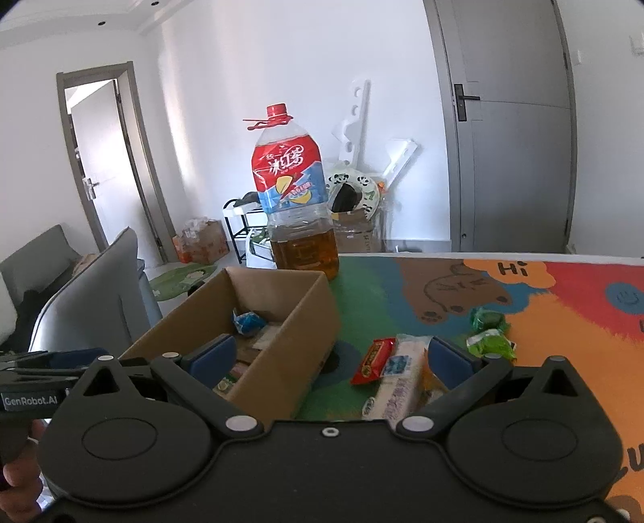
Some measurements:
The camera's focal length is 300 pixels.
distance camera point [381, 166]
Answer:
~181.5 centimetres
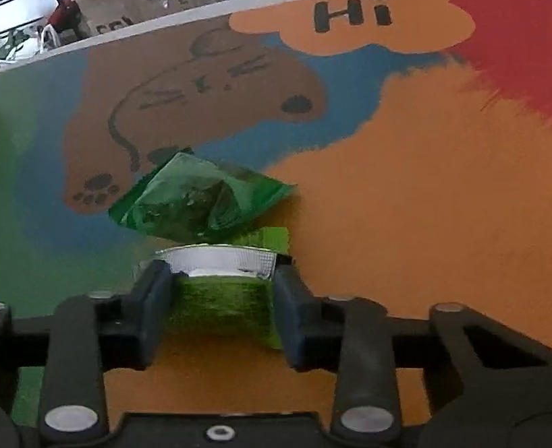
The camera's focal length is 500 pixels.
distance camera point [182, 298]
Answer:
~13.2 centimetres
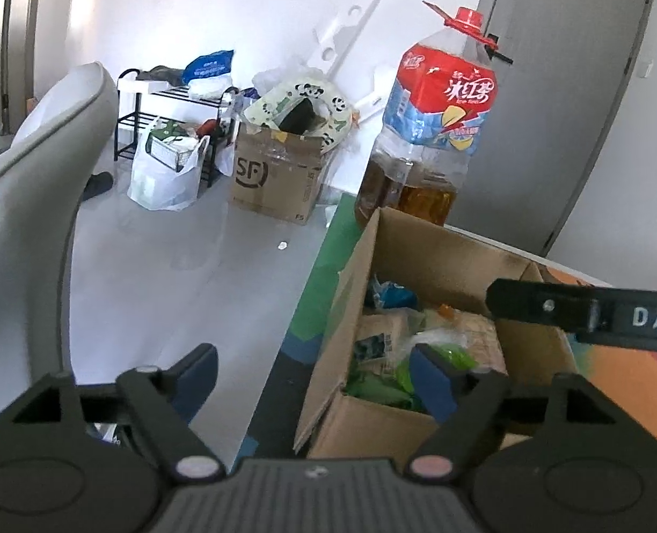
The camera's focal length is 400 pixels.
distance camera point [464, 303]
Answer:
~36.2 centimetres
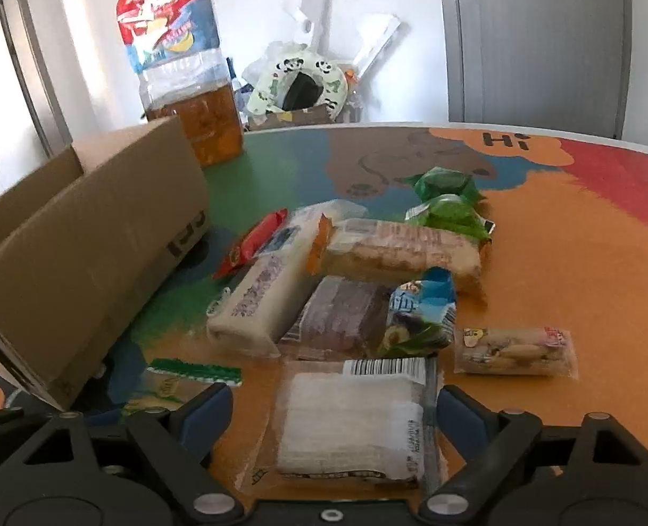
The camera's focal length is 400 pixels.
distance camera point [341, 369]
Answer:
~16.4 centimetres
